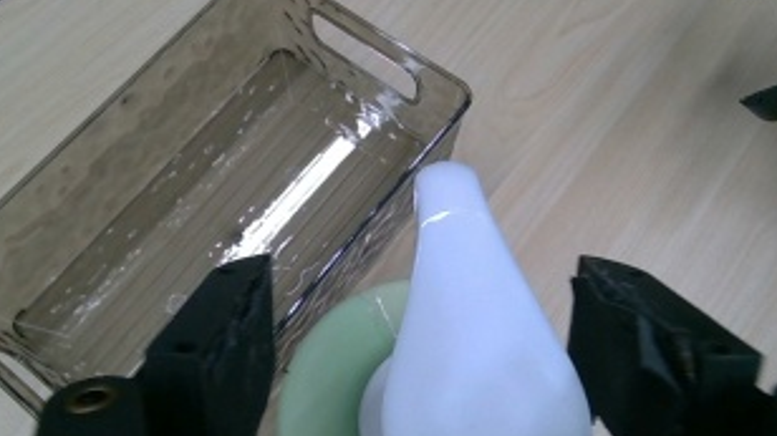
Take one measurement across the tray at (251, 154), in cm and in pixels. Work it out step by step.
True size ≈ 25.9 cm
Opposite edges: (18, 399), (396, 43)
Size in pixels = √((396 − 18)² + (399 − 43)²) = 519 px
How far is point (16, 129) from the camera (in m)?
0.37
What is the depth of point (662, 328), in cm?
7.6
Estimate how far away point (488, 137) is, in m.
0.37
